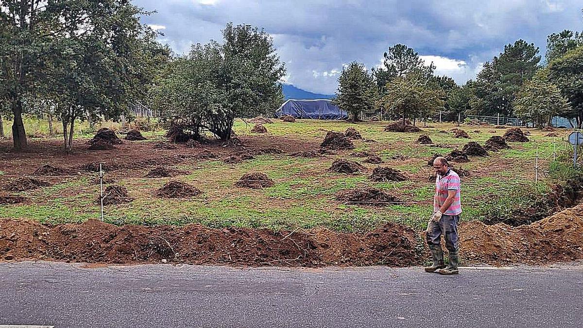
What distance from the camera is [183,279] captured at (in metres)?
5.90

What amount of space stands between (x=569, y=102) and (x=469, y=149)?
25.8 m

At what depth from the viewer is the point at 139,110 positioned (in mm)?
51156

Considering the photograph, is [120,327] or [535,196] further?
[535,196]

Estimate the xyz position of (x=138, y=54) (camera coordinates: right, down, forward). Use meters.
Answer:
(-6.43, -4.59, 20.02)

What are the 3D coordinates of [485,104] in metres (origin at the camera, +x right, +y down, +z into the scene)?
(23.45, -7.16, 57.66)

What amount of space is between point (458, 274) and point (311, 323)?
102 inches

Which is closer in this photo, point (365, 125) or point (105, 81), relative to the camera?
point (105, 81)

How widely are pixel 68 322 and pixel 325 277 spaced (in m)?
2.99

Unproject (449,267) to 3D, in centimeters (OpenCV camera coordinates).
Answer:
(206, 135, 624)

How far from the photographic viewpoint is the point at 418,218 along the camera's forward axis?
9117mm

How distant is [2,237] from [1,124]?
20.8 meters

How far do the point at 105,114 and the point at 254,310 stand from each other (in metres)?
16.8

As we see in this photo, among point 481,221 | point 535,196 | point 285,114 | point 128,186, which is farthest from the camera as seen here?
point 285,114

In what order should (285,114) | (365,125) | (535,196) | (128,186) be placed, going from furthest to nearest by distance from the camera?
(285,114) → (365,125) → (128,186) → (535,196)

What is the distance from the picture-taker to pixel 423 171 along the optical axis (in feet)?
53.2

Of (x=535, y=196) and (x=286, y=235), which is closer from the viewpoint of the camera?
(x=286, y=235)

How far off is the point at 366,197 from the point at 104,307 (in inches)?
285

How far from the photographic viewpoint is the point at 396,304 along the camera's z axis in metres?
5.11

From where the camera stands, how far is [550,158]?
17672mm

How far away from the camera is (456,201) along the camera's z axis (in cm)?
609

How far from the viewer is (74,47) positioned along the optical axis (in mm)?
16922

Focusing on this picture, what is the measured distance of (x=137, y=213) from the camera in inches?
383
